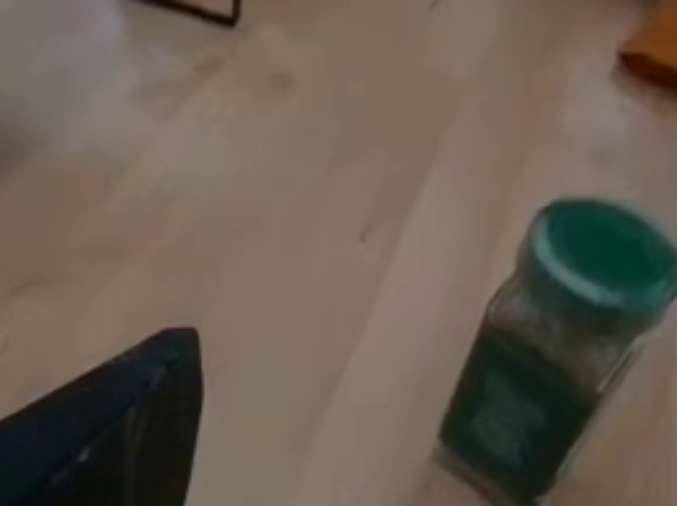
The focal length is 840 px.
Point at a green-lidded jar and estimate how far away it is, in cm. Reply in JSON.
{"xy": [587, 295], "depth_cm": 22.0}
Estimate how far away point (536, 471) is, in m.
0.267
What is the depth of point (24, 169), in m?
0.375
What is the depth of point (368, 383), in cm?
32.0
